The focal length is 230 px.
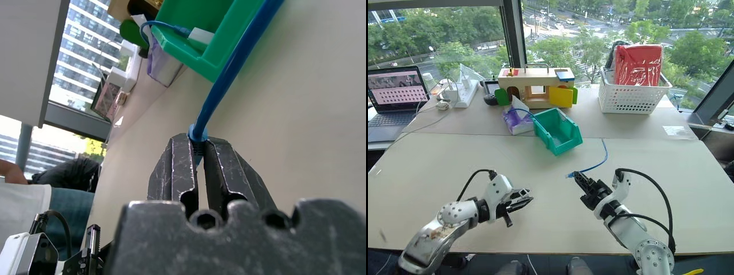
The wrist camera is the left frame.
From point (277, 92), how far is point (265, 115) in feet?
0.066

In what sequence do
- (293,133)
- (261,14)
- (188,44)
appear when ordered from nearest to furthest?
(261,14)
(293,133)
(188,44)

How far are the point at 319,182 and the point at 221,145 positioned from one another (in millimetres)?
83

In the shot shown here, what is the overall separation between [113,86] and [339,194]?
64.8cm

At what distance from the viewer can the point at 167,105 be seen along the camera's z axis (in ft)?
1.319

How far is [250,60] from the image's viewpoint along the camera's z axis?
22.6 centimetres

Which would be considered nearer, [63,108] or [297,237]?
[297,237]

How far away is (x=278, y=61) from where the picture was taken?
191 mm

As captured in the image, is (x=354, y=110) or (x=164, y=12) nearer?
(x=354, y=110)

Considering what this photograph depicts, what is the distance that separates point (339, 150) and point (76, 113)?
0.991 m

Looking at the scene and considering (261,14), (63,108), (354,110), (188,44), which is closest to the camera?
(261,14)

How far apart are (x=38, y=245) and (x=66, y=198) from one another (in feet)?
2.610

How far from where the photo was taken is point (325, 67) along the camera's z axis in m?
0.150

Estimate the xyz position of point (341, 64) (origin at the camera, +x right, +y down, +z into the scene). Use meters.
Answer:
(0.100, -0.045, 0.140)

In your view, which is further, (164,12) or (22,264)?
(164,12)

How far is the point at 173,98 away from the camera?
15.34 inches

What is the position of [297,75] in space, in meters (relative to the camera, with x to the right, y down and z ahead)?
(0.087, -0.045, 0.169)

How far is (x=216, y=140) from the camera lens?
0.090m

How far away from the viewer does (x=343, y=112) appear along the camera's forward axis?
131 mm

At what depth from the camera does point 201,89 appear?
0.304 metres

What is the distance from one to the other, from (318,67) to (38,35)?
84.8cm

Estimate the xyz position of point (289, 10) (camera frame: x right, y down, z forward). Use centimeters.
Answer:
(9.6, -11.0, 19.7)

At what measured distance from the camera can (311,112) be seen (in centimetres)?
15.0
